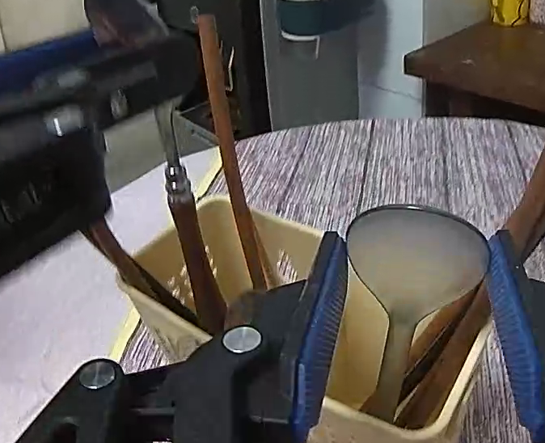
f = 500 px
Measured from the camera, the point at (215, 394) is 7.7 cm away.
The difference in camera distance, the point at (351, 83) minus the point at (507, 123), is 44.5 cm.
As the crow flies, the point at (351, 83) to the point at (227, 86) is 26.5 cm.
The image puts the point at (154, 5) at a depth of 96.1 cm.
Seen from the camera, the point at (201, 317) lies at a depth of 20.4 cm.
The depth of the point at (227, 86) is 91.2 cm.
